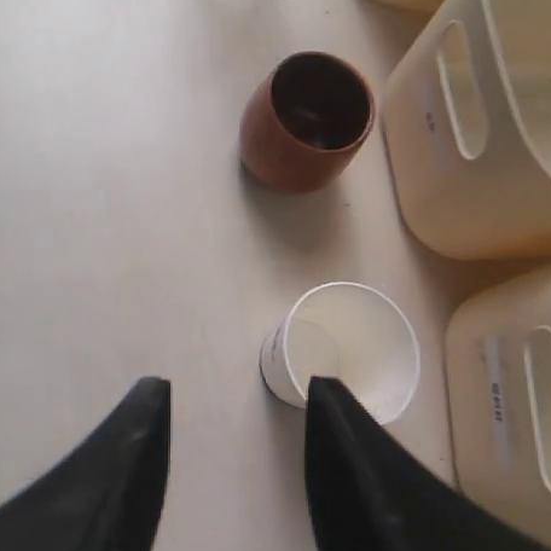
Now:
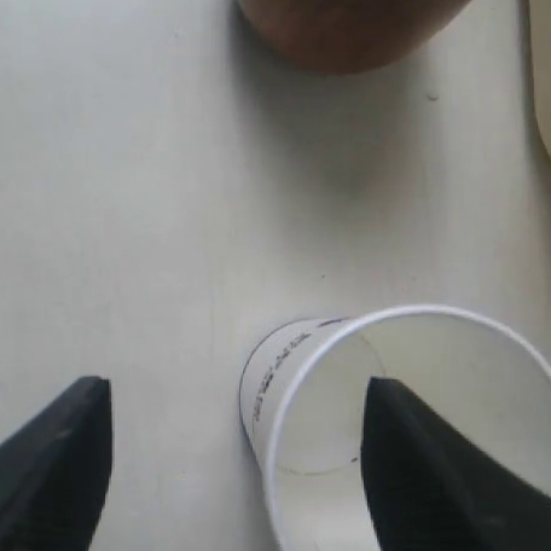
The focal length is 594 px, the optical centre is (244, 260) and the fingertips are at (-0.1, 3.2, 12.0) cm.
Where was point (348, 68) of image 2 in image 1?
[299, 191]
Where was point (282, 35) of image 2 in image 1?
[267, 175]
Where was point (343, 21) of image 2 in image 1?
[294, 168]
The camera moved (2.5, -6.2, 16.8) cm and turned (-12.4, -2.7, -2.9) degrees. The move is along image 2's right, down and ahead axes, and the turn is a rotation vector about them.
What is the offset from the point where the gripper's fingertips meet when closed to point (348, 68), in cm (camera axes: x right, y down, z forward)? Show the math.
In image 1: (299, 191)
Lens distortion: small, but the shift is too small to rely on once the turn is undone
Estimated depth ≈ 18.7 cm
Right of the camera = (x − centre x) × depth / focal length = (348 − 244) × 18.7 / 594 = 3.3 cm
Down from the camera = (y − centre y) × depth / focal length = (68 − 260) × 18.7 / 594 = -6.0 cm
From the fingertips = (right, down, depth) − fingertips = (3.3, -6.0, 18.7) − (-0.1, 3.2, 12.0) = (3.4, -9.2, 6.7) cm
Between the fingers? no
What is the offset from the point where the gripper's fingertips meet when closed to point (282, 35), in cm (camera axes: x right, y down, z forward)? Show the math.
In image 1: (267, 175)
Lens distortion: small, but the shift is too small to rely on once the turn is undone
Estimated depth ≈ 18.1 cm
Right of the camera = (x − centre x) × depth / focal length = (282 − 244) × 18.1 / 594 = 1.2 cm
Down from the camera = (y − centre y) × depth / focal length = (35 − 260) × 18.1 / 594 = -6.9 cm
From the fingertips = (right, down, depth) − fingertips = (1.2, -6.9, 18.1) − (-0.1, 3.2, 12.0) = (1.3, -10.1, 6.1) cm
Between the fingers? no
